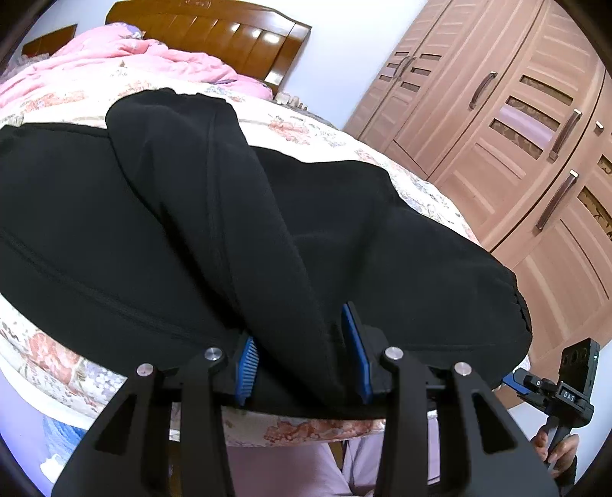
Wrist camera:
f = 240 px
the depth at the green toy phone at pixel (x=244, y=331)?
I don't see a green toy phone.

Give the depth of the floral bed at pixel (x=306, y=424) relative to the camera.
10.2 cm

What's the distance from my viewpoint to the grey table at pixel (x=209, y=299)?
I can't answer that: there isn't a grey table in the photo.

